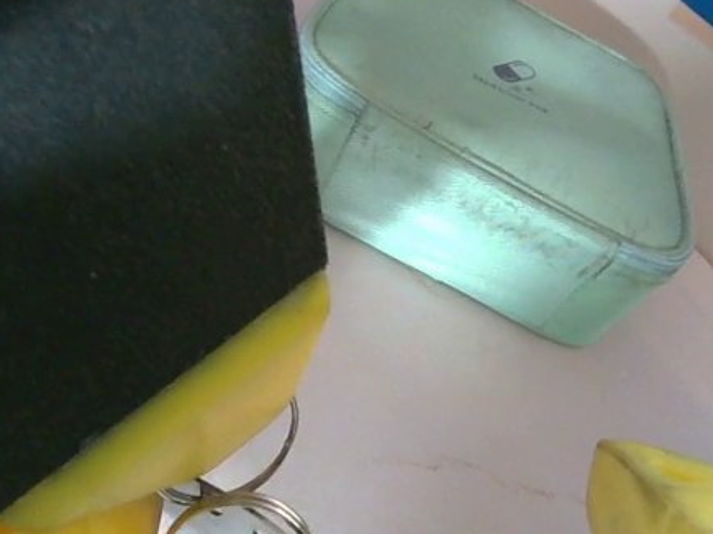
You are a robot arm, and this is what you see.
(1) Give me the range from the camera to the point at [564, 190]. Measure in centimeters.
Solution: About 34.7 centimeters
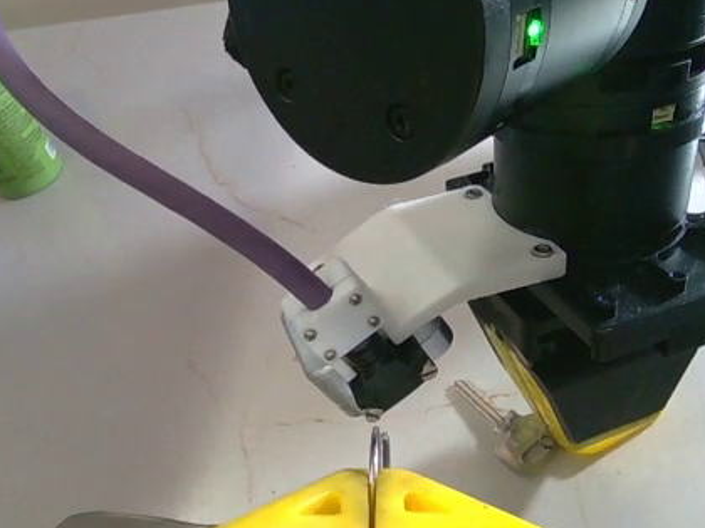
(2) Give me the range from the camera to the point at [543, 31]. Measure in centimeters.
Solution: About 10.3 centimeters
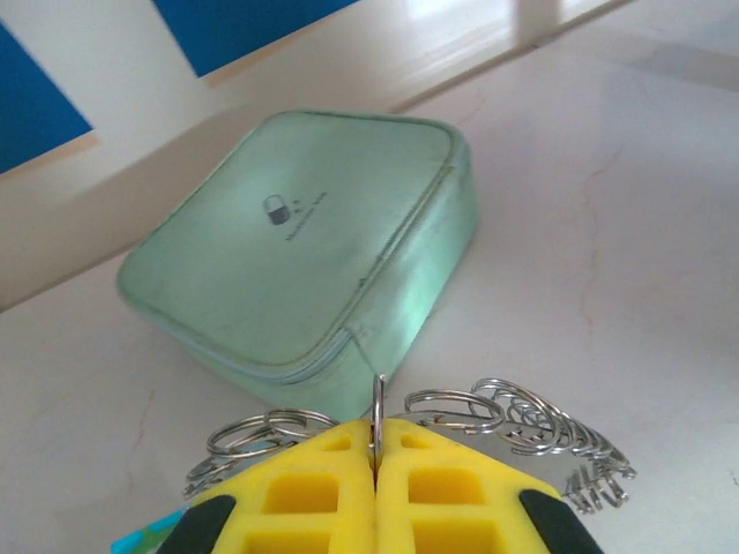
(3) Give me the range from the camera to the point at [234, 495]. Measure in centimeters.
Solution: About 6.6 centimeters
